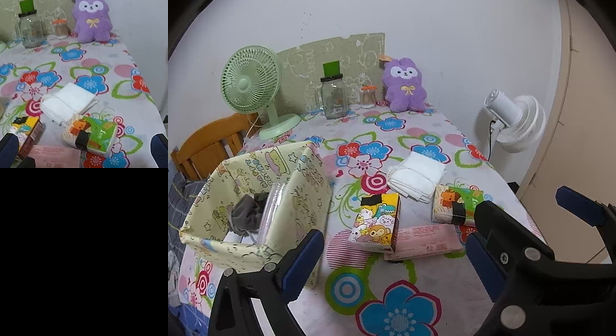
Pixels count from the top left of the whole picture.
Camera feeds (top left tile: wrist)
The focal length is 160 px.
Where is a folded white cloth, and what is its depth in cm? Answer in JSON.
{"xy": [68, 100], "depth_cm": 28.2}
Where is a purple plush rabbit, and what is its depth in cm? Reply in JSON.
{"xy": [91, 16], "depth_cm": 52.4}
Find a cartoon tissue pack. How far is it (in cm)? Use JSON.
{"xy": [27, 132], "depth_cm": 22.4}
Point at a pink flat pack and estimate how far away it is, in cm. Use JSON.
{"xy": [54, 157], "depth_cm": 21.1}
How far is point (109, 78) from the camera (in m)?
0.37
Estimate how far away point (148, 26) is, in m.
0.66
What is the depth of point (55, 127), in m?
0.27
